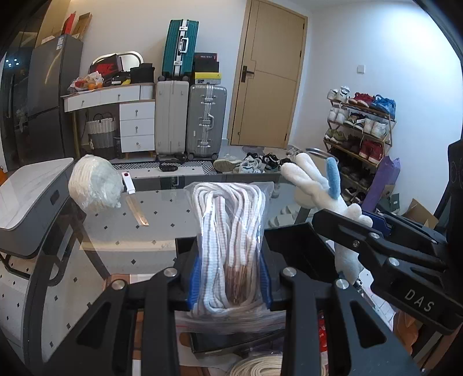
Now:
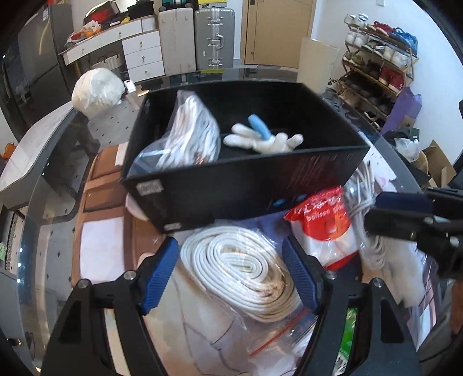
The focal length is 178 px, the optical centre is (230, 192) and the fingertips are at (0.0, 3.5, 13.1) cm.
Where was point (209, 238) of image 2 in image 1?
[252, 365]
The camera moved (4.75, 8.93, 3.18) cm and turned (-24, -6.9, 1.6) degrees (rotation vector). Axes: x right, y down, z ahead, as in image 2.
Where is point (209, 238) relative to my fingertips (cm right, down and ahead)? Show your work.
In image 1: (252, 365)
Lens distortion: too large to triangulate
Estimated depth ≈ 12.4 cm
Right of the camera = (x - centre x) * depth / focal length = (209 - 230) * 12.4 / 178 = -1.5 cm
Down from the camera = (y - centre y) * depth / focal length = (238 - 192) * 12.4 / 178 = 3.2 cm
Offset = (right, down, depth) - fingertips = (-1.5, 3.2, 12.4) - (0.0, 3.5, 13.1) = (-1.5, -0.3, -0.7) cm
Between the fingers? yes
